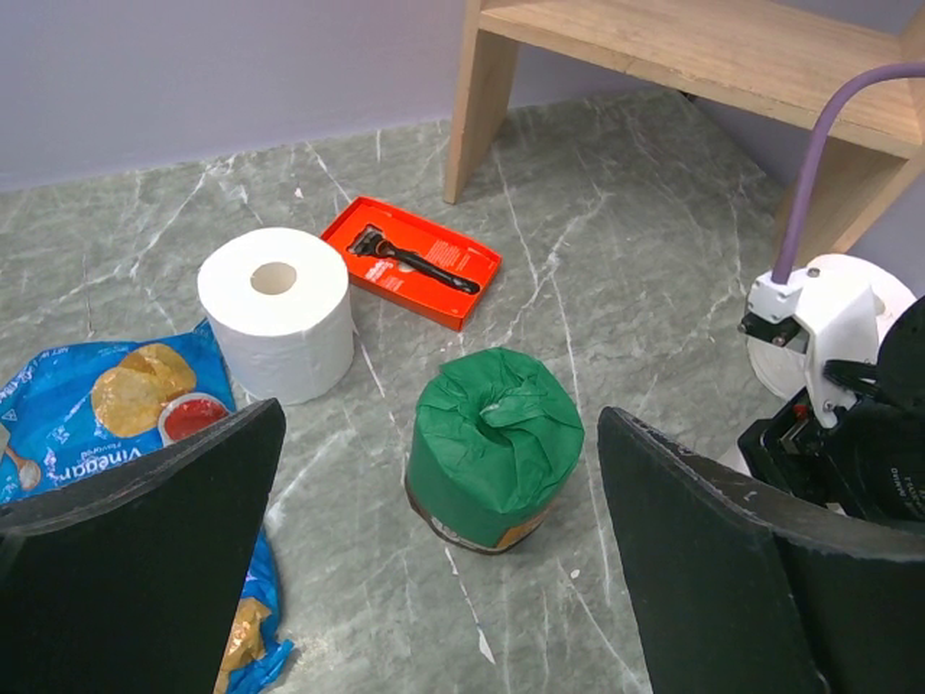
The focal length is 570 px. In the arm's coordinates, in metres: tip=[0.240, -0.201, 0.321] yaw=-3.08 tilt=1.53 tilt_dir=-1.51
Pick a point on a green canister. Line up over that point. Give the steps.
Green canister: at (499, 433)
Spot straight below the gripper: (392, 636)
Gap right in the picture ≈ 0.057 m
Gap up in the picture ≈ 0.105 m
Picture right, in the arm's axes = (cos(yaw), sin(yaw)) = (cos(-3.08), sin(-3.08)) = (-0.998, -0.062)
Picture up, in the arm's axes = (-sin(yaw), cos(yaw)) = (0.062, -0.998)
Move = gap right × picture right + gap up × picture up = 0.057 × (-0.998, -0.062) + 0.105 × (0.062, -0.998) = (-0.050, -0.108) m
New position = tip + move = (0.240, -0.201) + (-0.050, -0.108) = (0.190, -0.309) m
Distance to move = √((-0.050)² + (-0.108)²) = 0.119 m
Lined up before the move (within 0.02 m)? 0.119 ≥ 0.02, so no
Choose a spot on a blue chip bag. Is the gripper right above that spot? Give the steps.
Blue chip bag: at (81, 411)
Spot straight below the gripper: (392, 636)
Gap right in the picture ≈ -0.242 m
Gap up in the picture ≈ 0.132 m
Picture right, in the arm's axes = (cos(yaw), sin(yaw)) = (cos(-3.08), sin(-3.08)) = (-0.998, -0.062)
Picture up, in the arm's axes = (-sin(yaw), cos(yaw)) = (0.062, -0.998)
Move = gap right × picture right + gap up × picture up = -0.242 × (-0.998, -0.062) + 0.132 × (0.062, -0.998) = (0.250, -0.117) m
New position = tip + move = (0.240, -0.201) + (0.250, -0.117) = (0.490, -0.318) m
Distance to move = √(0.250² + (-0.117)²) = 0.276 m
Lined up (within 0.02 m)? 0.276 ≥ 0.02, so no
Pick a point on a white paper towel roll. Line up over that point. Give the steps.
White paper towel roll: at (275, 288)
Spot straight below the gripper: (392, 636)
Gap right in the picture ≈ -0.116 m
Gap up in the picture ≈ 0.231 m
Picture right, in the arm's axes = (cos(yaw), sin(yaw)) = (cos(-3.08), sin(-3.08)) = (-0.998, -0.062)
Picture up, in the arm's axes = (-sin(yaw), cos(yaw)) = (0.062, -0.998)
Move = gap right × picture right + gap up × picture up = -0.116 × (-0.998, -0.062) + 0.231 × (0.062, -0.998) = (0.130, -0.223) m
New position = tip + move = (0.240, -0.201) + (0.130, -0.223) = (0.370, -0.424) m
Distance to move = √(0.130² + (-0.223)²) = 0.258 m
Lined up before the move (within 0.02 m)? 0.258 ≥ 0.02, so no
